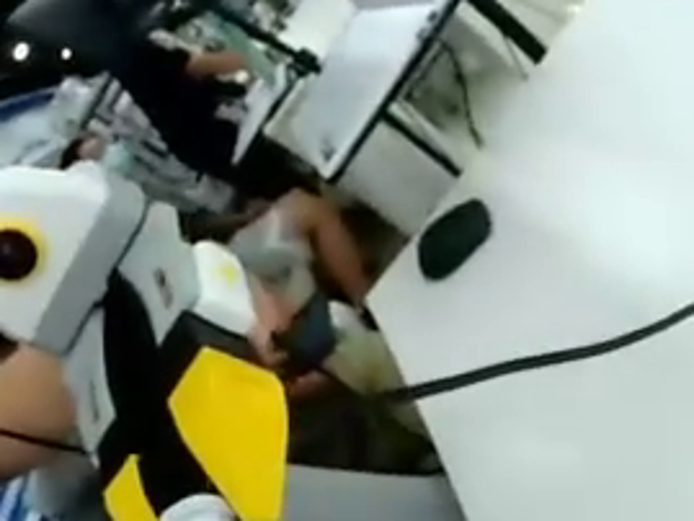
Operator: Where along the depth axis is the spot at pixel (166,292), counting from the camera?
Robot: It's roughly 164 millimetres from the lens.
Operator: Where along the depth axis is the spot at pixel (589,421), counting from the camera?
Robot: It's roughly 331 millimetres from the lens.
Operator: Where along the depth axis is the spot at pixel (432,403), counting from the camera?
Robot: It's roughly 475 millimetres from the lens.
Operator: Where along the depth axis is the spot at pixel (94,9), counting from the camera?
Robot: It's roughly 1132 millimetres from the lens.
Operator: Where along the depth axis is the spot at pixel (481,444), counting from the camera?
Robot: It's roughly 398 millimetres from the lens.
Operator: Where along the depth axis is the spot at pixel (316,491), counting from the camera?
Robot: It's roughly 376 millimetres from the lens.
